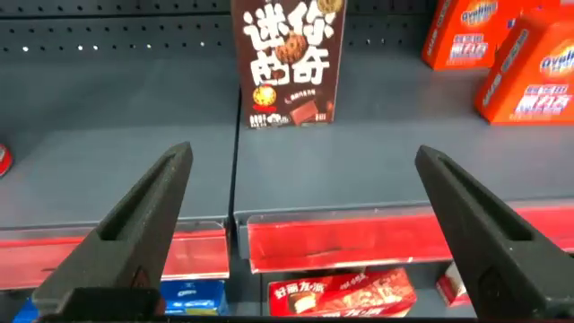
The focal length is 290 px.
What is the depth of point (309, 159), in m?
0.267
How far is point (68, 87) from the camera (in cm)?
36.1
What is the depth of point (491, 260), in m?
0.077
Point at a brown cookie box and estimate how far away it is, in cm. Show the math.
Location: (289, 58)
Endpoints: (238, 64), (338, 64)
Size in pixels = 338 - 238 = 100 px
True size ~ 8.9 cm
Depth = focal length * true size / size in pixels = 290 * 8.9 / 100 = 25.8 cm
